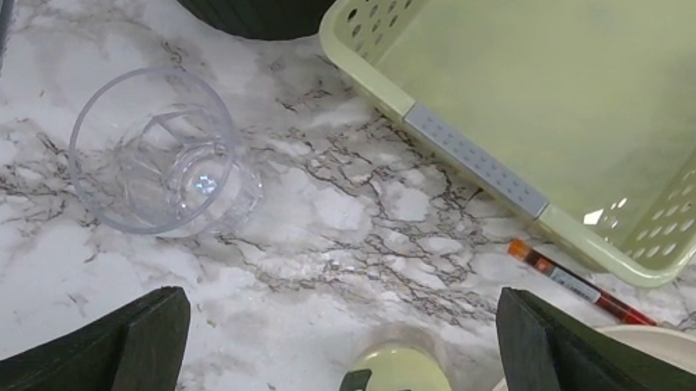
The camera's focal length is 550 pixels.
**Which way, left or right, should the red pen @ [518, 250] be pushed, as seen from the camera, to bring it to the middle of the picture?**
left

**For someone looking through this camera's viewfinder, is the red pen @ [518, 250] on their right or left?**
right

